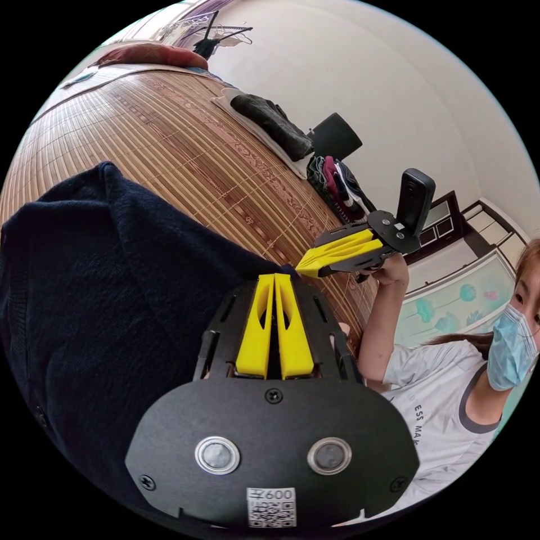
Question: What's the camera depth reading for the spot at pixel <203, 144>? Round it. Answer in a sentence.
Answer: From the viewpoint of this photo, the spot at pixel <203, 144> is 9 inches away.

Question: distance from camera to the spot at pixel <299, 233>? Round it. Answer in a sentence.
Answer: Relative to the camera, the spot at pixel <299, 233> sits at a depth of 12 inches.

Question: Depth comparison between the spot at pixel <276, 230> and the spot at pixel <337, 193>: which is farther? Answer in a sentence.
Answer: Of the spot at pixel <276, 230> and the spot at pixel <337, 193>, the one farther from the camera is the spot at pixel <337, 193>.

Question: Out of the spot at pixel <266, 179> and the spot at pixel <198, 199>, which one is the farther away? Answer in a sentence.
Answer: Depth comparison of the spot at pixel <266, 179> and the spot at pixel <198, 199>: the farther is the spot at pixel <266, 179>.

